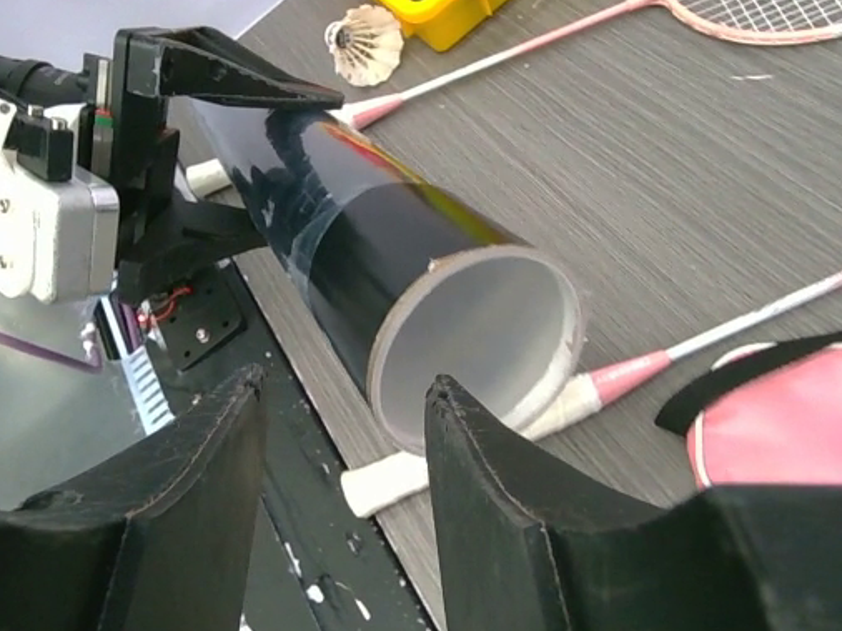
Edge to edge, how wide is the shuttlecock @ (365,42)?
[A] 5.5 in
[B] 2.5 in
[B]
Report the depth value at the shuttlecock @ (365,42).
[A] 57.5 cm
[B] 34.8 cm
[A]
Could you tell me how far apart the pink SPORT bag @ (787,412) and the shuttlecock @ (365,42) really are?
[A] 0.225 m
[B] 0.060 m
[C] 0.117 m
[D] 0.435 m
[D]
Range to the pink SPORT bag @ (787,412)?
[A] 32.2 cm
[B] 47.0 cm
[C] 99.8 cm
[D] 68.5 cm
[A]
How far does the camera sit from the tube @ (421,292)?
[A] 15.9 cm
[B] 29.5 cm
[A]
